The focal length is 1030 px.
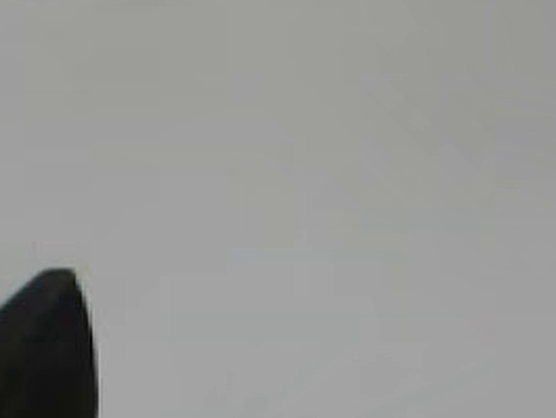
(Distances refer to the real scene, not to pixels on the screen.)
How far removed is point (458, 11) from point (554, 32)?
0.141 ft

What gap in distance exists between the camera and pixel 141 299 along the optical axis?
37.0 cm

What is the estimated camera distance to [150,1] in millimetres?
443

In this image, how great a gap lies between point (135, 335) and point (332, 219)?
0.271ft

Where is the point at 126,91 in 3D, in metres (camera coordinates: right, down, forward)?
(-0.060, -0.047, 0.418)

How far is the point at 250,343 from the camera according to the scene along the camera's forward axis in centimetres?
36.2

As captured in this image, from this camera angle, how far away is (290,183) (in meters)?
0.396

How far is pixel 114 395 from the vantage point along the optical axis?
0.352 metres

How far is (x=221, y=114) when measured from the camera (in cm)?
41.3

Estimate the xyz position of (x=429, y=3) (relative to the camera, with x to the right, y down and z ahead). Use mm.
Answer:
(66, -90, 443)

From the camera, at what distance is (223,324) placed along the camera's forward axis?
365 millimetres

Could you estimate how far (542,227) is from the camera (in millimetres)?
384

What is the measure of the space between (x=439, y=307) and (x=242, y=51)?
13.9 cm

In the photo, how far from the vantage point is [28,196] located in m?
0.393

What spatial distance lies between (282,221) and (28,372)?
11.37 inches

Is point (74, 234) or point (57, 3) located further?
point (57, 3)

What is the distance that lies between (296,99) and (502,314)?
0.395 feet

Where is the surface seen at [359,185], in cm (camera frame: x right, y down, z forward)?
(3.1, -0.9, 39.5)

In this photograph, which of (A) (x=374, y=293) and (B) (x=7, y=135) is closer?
(A) (x=374, y=293)
